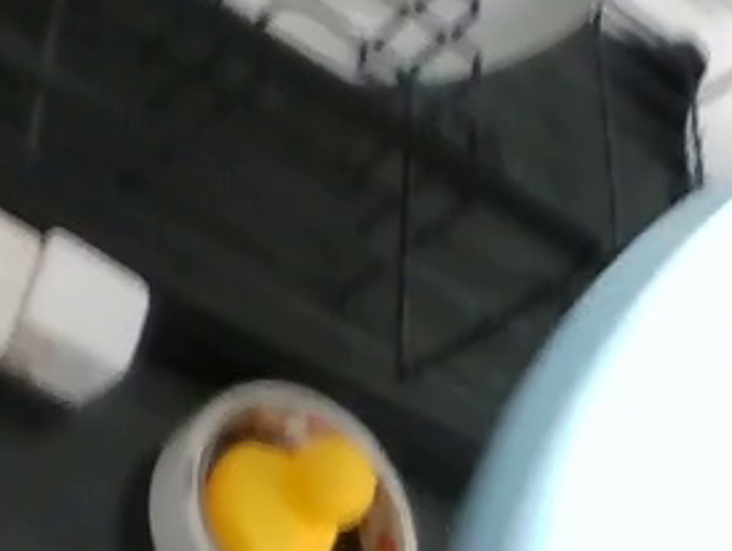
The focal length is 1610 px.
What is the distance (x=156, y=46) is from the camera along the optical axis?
0.60 metres

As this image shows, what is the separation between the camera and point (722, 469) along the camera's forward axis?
12.55 inches

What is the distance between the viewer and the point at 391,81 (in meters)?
0.66

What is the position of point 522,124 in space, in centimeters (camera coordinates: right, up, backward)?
(7.1, 6.9, -74.4)

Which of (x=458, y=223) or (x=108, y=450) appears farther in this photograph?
(x=458, y=223)

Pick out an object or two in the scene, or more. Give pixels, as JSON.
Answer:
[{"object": "duck-holding ring", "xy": [289, 528]}]

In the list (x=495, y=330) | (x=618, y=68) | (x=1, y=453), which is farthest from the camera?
(x=618, y=68)

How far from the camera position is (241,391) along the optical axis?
1.744 feet

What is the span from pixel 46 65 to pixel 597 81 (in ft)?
1.19

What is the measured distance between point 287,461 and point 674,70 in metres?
0.40

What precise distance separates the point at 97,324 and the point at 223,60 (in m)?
0.16

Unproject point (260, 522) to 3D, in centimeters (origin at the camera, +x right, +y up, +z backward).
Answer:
(-3.3, -7.6, -49.8)

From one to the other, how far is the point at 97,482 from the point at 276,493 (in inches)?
2.12

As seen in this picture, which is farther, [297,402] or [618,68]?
[618,68]

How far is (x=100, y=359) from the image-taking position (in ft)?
1.60

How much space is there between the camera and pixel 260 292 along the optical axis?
0.56 m

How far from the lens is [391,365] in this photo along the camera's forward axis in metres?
0.58

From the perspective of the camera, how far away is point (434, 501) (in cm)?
59.1
